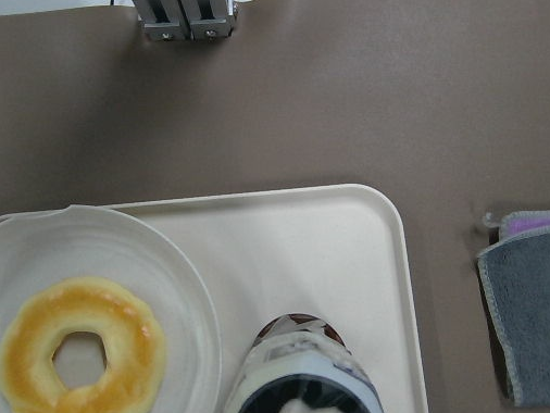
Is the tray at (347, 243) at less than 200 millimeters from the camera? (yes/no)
no

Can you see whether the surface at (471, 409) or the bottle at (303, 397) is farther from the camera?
The surface at (471, 409) is farther.

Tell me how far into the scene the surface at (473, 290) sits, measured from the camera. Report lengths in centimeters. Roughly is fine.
Its depth is about 35 centimeters.

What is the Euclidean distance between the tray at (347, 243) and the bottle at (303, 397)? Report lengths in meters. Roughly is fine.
I'd say 0.17 meters.

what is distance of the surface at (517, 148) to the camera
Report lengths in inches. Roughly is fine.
Maybe 14 inches.

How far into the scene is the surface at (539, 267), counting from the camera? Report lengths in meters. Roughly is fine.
Roughly 0.34 meters from the viewpoint.

